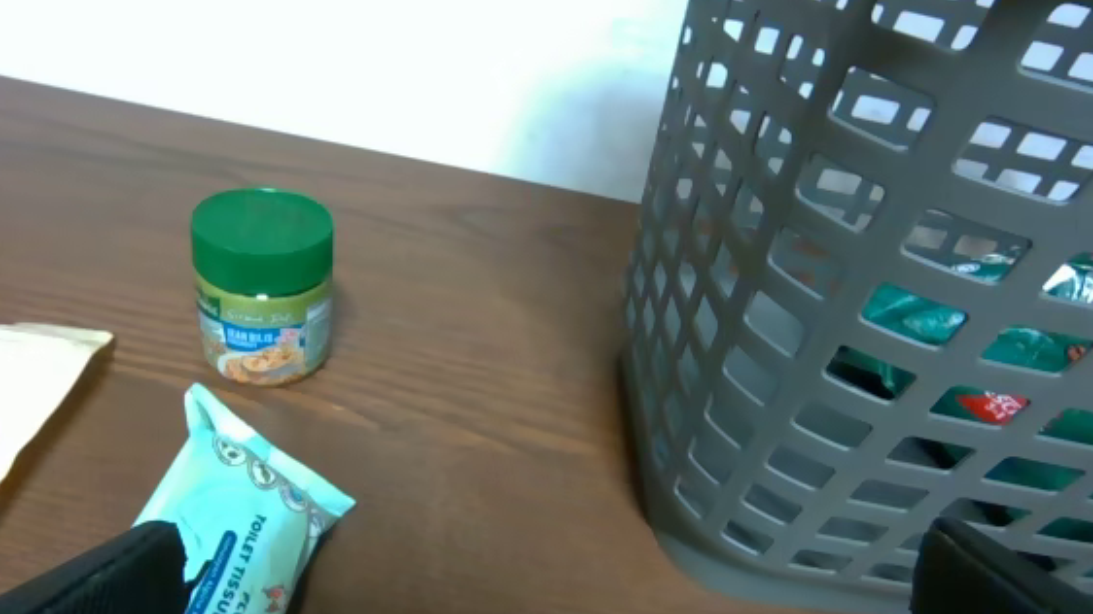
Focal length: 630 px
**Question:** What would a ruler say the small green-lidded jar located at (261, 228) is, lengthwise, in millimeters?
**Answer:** 99 millimeters

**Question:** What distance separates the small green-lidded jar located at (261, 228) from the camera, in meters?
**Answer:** 0.297 meters

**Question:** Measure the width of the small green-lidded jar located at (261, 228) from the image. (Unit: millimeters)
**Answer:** 61 millimeters

